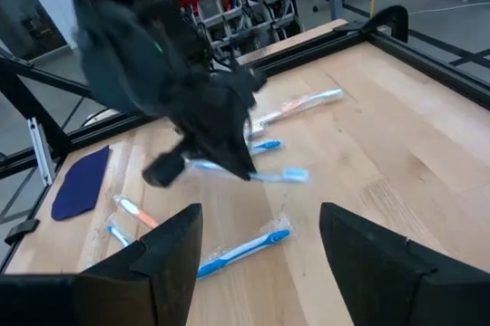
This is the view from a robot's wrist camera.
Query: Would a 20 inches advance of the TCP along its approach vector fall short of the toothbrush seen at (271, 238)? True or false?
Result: false
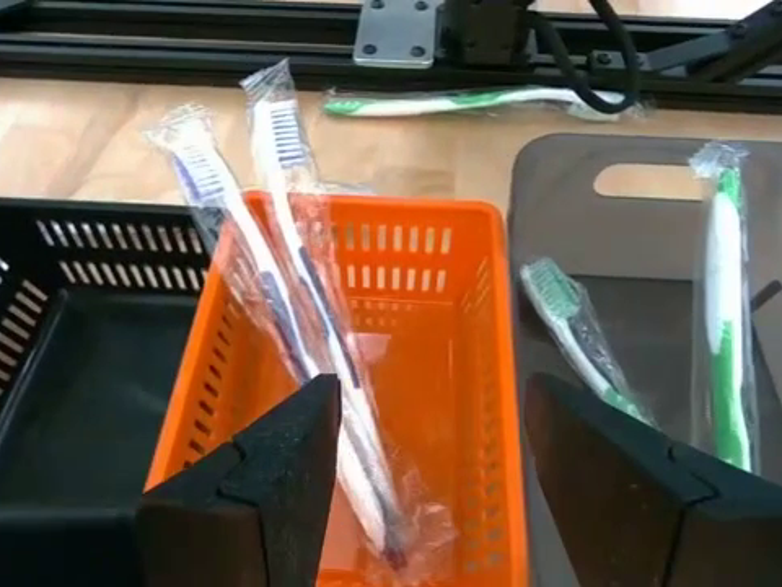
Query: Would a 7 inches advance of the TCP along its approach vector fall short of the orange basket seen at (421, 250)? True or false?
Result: false
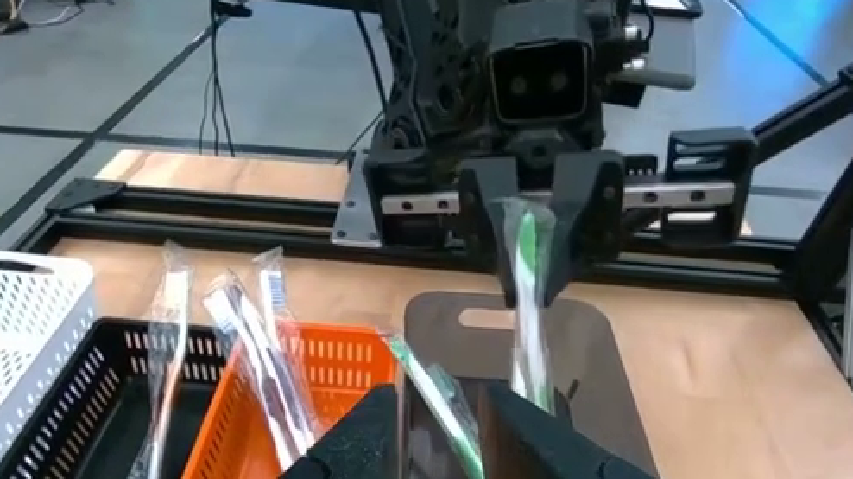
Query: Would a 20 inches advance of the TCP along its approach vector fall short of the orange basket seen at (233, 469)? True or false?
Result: false
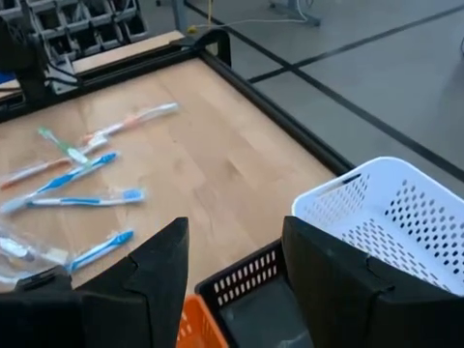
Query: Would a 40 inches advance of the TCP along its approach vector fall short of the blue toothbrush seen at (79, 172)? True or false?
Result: false
